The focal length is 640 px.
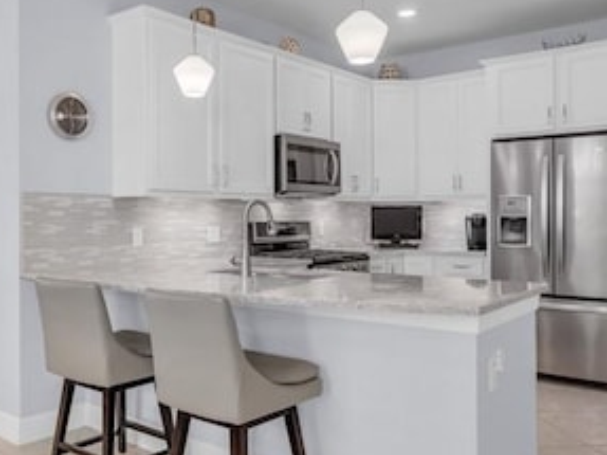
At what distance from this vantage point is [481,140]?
5.32 metres

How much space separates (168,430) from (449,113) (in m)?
3.80

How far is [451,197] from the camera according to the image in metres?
5.64

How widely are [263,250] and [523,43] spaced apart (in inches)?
112

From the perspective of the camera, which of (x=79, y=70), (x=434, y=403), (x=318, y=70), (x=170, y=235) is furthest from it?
(x=318, y=70)

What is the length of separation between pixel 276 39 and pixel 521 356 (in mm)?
3474

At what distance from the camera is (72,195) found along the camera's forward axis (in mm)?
3552

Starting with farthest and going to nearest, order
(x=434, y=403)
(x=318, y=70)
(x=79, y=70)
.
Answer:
1. (x=318, y=70)
2. (x=79, y=70)
3. (x=434, y=403)

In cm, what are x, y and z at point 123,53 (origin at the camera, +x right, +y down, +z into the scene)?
(-107, -102, 369)

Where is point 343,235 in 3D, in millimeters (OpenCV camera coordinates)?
(349, 73, 6039)

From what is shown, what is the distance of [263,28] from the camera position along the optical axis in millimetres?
5050

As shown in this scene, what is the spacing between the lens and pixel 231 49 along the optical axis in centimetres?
422

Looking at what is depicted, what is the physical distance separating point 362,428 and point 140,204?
7.22ft

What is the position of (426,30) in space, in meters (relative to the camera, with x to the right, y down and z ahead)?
(0.99, -1.63, 5.42)

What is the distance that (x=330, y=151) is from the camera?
16.8ft

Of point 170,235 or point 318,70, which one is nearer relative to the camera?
point 170,235

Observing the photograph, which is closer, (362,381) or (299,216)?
(362,381)

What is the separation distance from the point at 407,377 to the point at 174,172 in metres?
2.05

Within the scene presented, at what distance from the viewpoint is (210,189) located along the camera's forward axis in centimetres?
408

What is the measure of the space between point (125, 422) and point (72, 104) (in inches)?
68.8

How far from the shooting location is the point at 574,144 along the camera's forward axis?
4.59m

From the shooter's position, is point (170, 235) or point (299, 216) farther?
point (299, 216)

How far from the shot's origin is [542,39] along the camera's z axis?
5.53m
